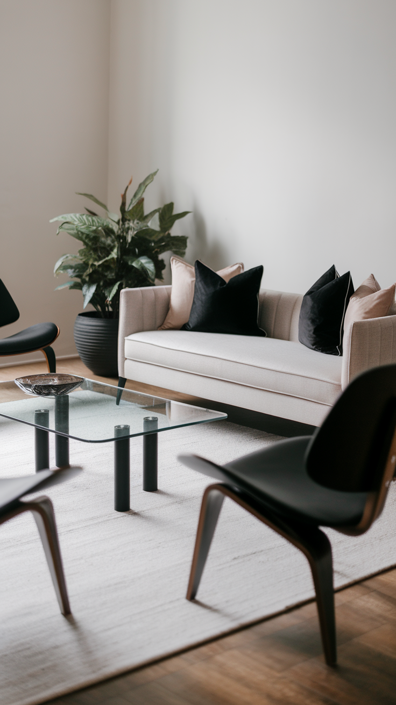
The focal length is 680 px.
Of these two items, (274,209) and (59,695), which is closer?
(59,695)

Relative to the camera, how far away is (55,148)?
5.37 meters

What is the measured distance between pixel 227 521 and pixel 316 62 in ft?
10.0

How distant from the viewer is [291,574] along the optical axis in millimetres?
2174

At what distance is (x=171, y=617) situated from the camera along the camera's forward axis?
1.90 m

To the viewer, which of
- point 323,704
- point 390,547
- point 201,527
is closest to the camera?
point 323,704

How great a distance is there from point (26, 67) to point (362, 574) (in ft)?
14.7

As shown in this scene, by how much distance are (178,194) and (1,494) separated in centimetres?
388

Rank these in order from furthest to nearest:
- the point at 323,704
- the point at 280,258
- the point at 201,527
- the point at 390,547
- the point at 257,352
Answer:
the point at 280,258 → the point at 257,352 → the point at 390,547 → the point at 201,527 → the point at 323,704

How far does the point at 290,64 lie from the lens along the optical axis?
14.4ft

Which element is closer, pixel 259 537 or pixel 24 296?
pixel 259 537

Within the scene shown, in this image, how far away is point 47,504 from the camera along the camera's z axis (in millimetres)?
1808

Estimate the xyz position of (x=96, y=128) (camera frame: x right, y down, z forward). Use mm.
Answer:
(-852, -1878, 5645)

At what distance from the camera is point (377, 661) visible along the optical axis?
1.72 m

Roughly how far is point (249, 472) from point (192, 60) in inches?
158

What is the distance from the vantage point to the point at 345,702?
5.11 ft

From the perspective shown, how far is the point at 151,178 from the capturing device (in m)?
5.00

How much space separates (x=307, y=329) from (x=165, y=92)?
259 centimetres

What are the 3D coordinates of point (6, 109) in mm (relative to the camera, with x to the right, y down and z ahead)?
(-1427, -1807, 5023)

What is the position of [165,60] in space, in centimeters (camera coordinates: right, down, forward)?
(-25, -226, 522)

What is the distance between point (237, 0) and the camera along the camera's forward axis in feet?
15.3

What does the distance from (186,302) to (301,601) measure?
2.57 meters

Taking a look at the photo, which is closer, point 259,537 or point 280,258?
point 259,537
